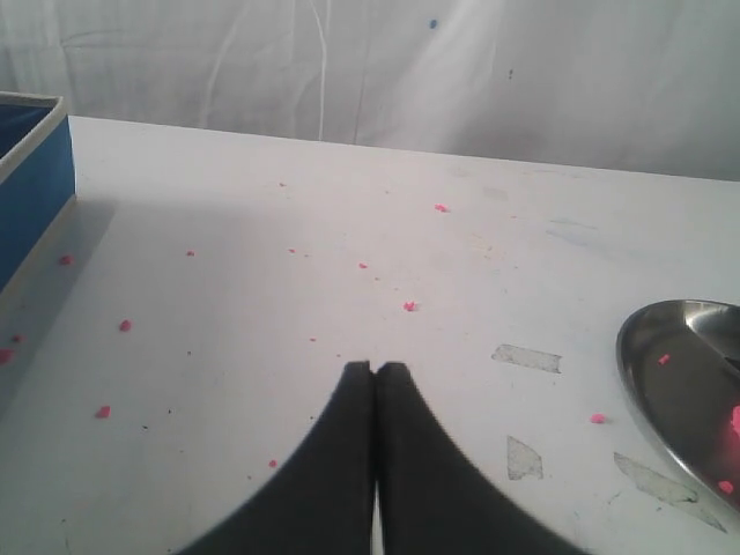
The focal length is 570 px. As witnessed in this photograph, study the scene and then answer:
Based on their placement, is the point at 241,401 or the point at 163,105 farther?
the point at 163,105

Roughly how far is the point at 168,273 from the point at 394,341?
18.5cm

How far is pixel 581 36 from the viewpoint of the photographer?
0.73m

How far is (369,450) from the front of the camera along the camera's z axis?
8.4 cm

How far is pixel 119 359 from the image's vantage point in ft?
1.18

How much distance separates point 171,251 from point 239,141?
0.805ft

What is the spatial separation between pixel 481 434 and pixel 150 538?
19.4 centimetres

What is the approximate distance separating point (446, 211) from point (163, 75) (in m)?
0.41

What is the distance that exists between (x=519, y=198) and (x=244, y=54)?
1.269 feet

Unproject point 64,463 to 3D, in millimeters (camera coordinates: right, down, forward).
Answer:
(-154, 107, 291)

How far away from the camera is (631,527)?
315 mm

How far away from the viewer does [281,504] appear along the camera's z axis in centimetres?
6.8

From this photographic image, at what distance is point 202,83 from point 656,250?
0.57m

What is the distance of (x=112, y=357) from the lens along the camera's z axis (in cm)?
36.0

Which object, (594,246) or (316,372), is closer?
(316,372)

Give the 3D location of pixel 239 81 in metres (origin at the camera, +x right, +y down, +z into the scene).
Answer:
(-0.167, -0.221, 0.742)

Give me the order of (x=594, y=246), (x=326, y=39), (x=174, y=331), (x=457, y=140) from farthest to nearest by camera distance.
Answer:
(x=457, y=140) > (x=326, y=39) > (x=594, y=246) > (x=174, y=331)

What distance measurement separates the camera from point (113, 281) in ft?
1.40

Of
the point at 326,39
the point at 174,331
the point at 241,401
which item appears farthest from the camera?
the point at 326,39

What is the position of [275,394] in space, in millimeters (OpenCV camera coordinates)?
(-58, 89, 356)

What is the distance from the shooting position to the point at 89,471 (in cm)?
29.0

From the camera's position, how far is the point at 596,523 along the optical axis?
0.31m
